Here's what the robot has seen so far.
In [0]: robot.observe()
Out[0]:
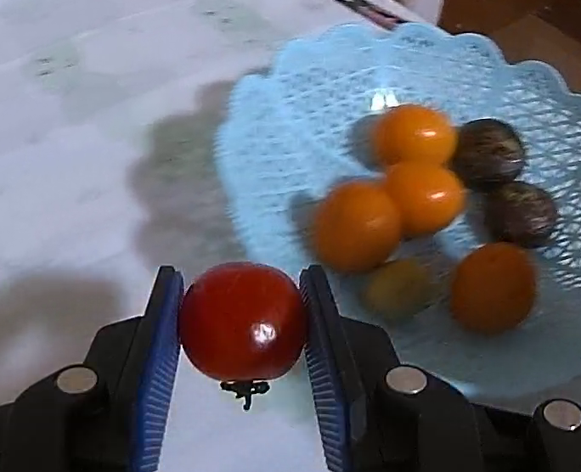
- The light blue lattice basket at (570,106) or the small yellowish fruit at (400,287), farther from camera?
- The light blue lattice basket
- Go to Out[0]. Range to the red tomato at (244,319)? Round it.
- About 11cm
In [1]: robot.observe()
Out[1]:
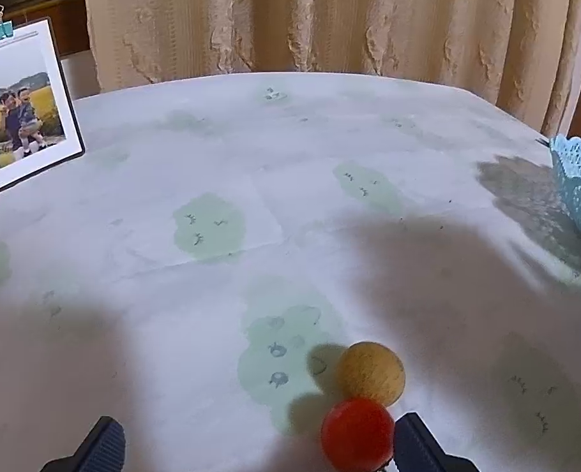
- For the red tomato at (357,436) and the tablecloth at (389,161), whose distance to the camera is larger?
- The tablecloth
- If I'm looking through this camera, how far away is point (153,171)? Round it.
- About 29cm
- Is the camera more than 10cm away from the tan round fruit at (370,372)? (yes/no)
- Yes
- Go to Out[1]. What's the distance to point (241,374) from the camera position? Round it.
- About 15cm
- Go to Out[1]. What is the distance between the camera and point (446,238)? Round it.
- About 24cm
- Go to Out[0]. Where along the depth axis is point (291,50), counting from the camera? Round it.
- About 25cm
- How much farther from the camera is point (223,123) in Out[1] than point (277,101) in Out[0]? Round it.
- 12cm
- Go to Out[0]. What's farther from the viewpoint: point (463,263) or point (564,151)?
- Point (564,151)
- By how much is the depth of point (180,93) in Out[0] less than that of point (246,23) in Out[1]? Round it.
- 36cm
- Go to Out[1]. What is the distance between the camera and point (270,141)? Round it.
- About 34cm
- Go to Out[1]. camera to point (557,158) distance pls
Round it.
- About 26cm
